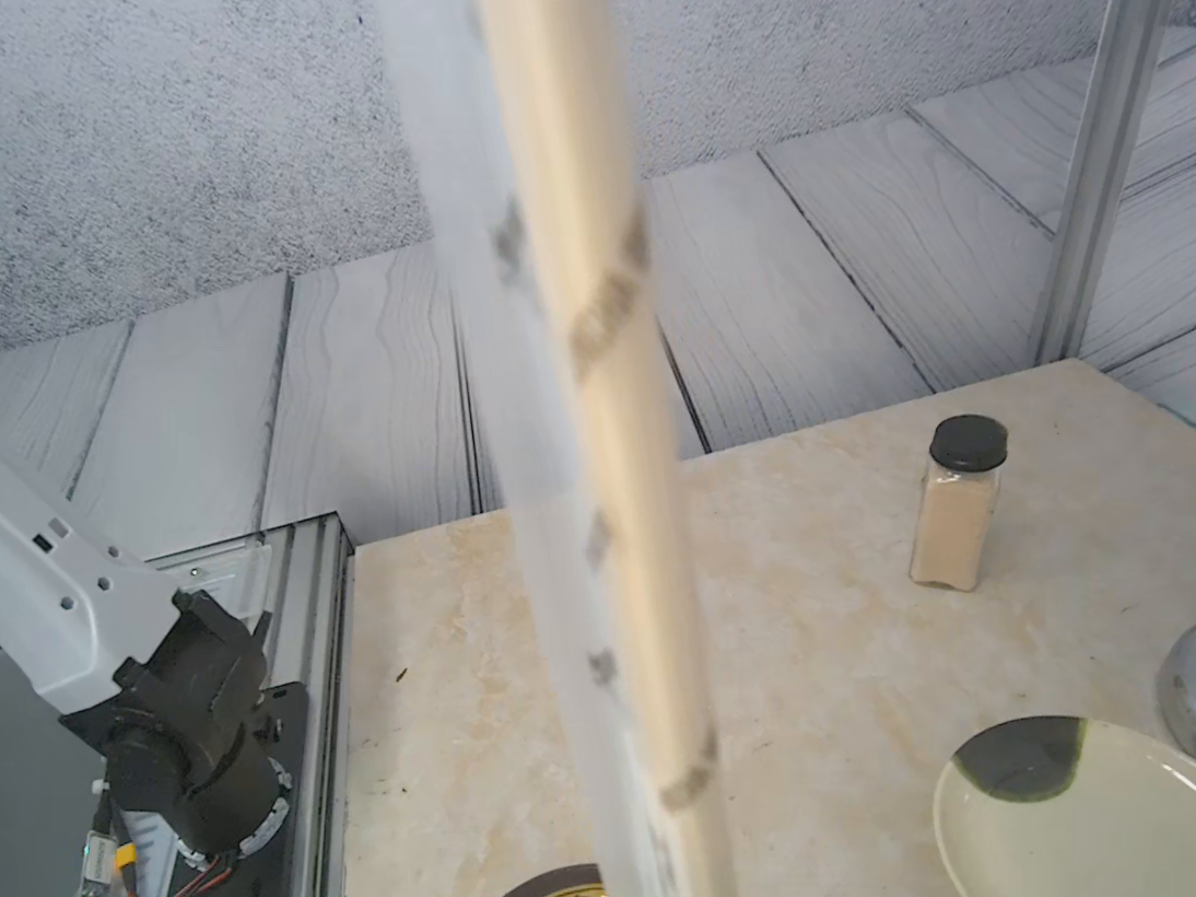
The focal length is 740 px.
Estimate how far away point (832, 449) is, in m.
0.64
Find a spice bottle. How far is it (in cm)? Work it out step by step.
Position in the image: (958, 504)
Edges: (945, 585), (974, 415)
Size in pixels = sqrt((974 - 945)^2 + (585 - 415)^2) = 172 px
Physical size: about 11.0 cm
Distance = focal length * physical size / size in pixels = 740 * 11.0 / 172 = 47.3 cm
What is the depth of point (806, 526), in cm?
57.4
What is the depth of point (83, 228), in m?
0.52
